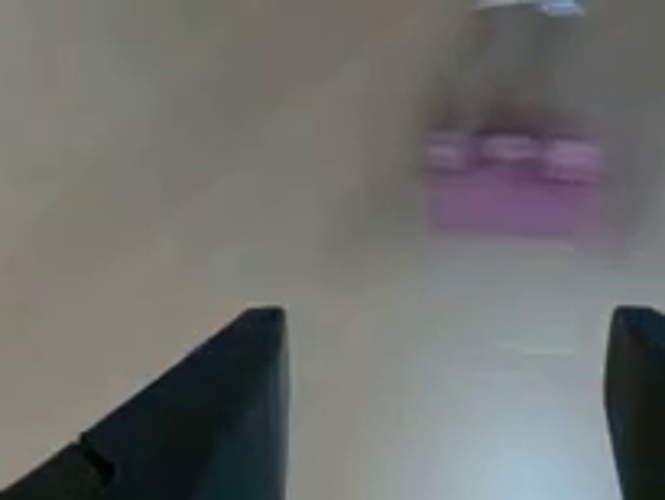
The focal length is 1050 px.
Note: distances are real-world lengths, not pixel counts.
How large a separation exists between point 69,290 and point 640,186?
0.069m

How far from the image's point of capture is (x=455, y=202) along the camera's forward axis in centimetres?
11.1

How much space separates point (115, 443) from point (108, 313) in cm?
5.9

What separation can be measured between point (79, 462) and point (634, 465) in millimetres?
52

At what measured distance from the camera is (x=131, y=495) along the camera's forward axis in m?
0.068

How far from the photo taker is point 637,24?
9.3 cm

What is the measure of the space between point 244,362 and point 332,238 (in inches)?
0.95

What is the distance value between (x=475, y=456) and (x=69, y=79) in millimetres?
73

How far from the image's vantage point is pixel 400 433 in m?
0.141

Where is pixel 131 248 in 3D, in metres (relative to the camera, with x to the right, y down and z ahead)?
(-0.023, 0.000, 0.123)

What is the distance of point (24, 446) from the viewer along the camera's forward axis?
155 mm

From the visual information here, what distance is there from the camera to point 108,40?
102 mm

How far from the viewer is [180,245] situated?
0.122 meters

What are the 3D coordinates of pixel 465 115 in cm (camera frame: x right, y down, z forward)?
(1.3, -1.3, 10.3)

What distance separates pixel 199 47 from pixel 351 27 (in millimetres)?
15

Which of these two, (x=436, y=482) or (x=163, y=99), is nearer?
(x=163, y=99)

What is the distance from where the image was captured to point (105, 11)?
100mm

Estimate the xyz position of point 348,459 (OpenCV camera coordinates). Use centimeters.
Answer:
(0.2, 2.8, 14.7)

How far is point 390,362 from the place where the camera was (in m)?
0.131
